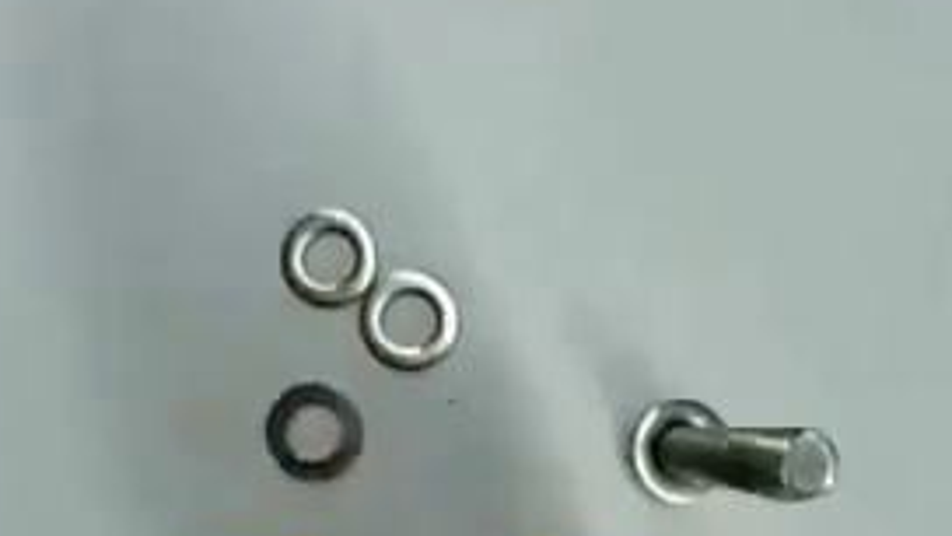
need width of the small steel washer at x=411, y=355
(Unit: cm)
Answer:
1.8 cm.
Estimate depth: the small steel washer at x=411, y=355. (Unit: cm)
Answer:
14.2 cm.
